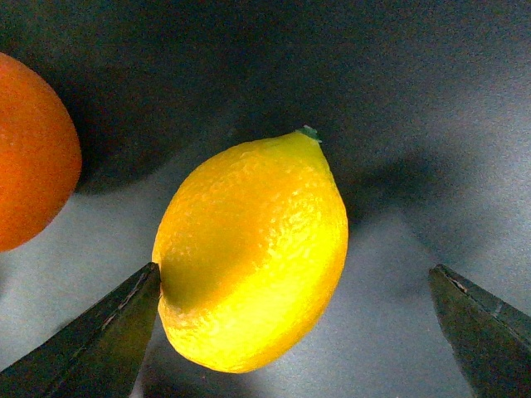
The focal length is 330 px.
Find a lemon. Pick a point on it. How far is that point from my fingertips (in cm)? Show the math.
Where the fingertips would meet: pixel (291, 277), depth ≈ 10.0 cm
Lemon: pixel (253, 248), depth ≈ 8.7 cm
Ahead = object depth - fingertip depth = 8.7 - 10.0 = -1.3 cm
Right of the fingertips ≈ -1.1 cm
Down from the fingertips ≈ -1.1 cm
Total distance = √(ahead² + right² + down²) = √((-1.3)² + (-1.1)² + (-1.1)²) = 2.0 cm
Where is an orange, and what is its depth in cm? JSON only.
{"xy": [33, 148], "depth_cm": 13.0}
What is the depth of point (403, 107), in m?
0.125
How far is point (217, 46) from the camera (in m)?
0.143
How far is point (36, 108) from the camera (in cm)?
13.4
